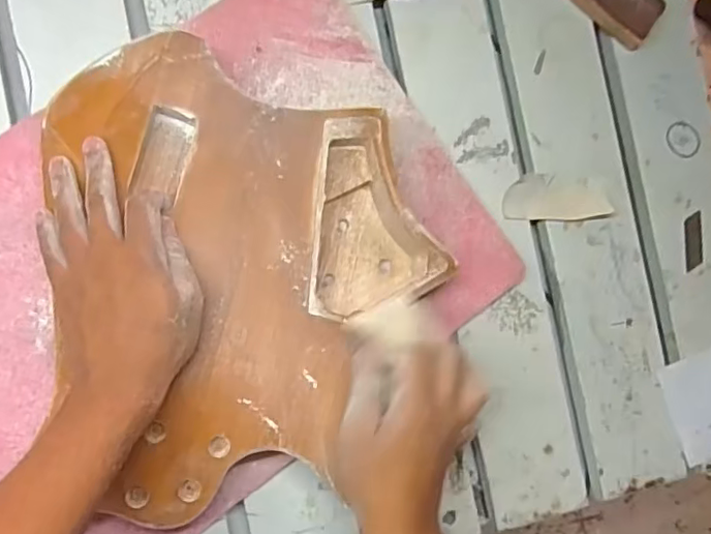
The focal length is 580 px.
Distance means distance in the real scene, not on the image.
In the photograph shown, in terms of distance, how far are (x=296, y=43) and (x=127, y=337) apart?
28.3 centimetres

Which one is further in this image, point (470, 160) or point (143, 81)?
point (470, 160)

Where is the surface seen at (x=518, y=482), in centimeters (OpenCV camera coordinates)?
(14.0, 18.8, 51.3)

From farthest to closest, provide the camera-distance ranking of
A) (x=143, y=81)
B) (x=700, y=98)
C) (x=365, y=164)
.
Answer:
(x=700, y=98) > (x=365, y=164) > (x=143, y=81)

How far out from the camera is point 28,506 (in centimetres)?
27.0

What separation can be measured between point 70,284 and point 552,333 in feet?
1.315

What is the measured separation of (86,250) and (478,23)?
391 millimetres

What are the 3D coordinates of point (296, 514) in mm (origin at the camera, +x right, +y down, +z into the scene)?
(-49, 203, 465)

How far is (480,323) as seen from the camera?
0.519 m

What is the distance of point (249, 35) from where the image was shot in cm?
48.5

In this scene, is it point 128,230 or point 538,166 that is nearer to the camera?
point 128,230

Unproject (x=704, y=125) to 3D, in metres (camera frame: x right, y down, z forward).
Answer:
(0.325, -0.131, 0.589)

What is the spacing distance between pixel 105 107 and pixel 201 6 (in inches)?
5.40

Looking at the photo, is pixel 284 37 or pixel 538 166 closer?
pixel 284 37

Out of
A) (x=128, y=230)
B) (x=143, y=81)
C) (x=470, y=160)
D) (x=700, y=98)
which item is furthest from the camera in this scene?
(x=700, y=98)

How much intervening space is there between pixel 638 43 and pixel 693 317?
0.256 meters

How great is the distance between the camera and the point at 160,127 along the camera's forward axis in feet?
1.426

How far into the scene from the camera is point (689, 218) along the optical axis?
22.85 inches

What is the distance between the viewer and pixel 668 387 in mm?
558

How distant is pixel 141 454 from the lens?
0.390 m

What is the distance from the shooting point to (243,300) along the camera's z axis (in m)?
0.419

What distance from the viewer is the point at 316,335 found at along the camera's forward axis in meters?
0.429

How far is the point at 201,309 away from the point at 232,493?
15.9 centimetres
